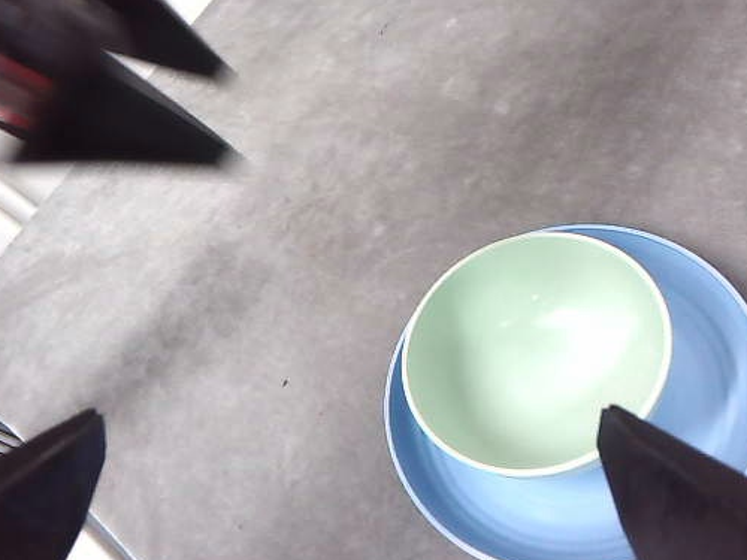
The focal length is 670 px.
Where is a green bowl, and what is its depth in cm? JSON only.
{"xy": [543, 329], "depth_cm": 39.7}
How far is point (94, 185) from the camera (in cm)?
76.3
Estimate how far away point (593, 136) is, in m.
0.466
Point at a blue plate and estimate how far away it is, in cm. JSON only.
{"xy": [553, 526], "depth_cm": 33.8}
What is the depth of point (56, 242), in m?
0.733
